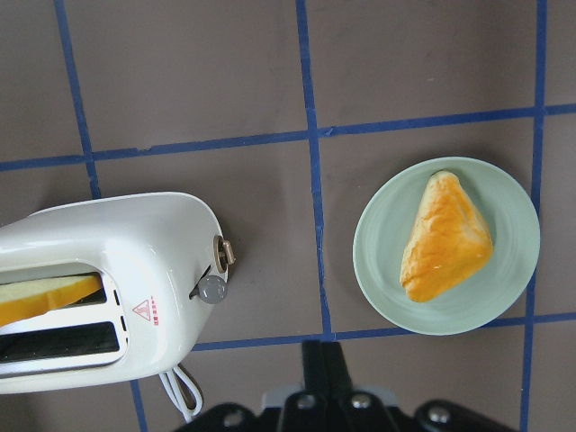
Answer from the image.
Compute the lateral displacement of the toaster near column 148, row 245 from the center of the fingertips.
Probably 12.0 cm to the left.

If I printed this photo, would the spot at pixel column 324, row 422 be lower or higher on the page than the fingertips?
In the photo, the spot at pixel column 324, row 422 appears lower than the fingertips.

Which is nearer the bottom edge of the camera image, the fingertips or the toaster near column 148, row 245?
The fingertips are closer to the bottom edge than the toaster near column 148, row 245.

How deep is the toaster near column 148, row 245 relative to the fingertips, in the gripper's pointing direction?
Estimated 16.0 cm.

